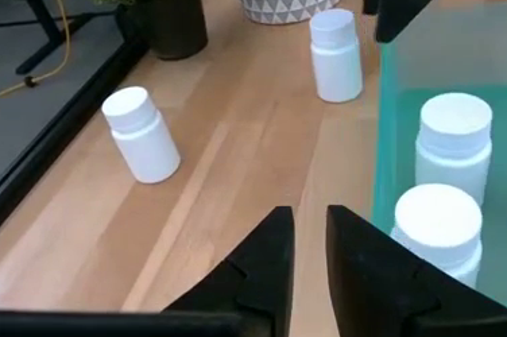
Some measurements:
<question>Edge to edge, how wide is the white bottle at <132, 115>? Use centimetres. Leave out the unit.</question>
<answer>4.0</answer>
<question>From end to end, how long is the white bottle at <132, 115>? Use centimetres. Leave out the unit.</question>
<answer>7.8</answer>
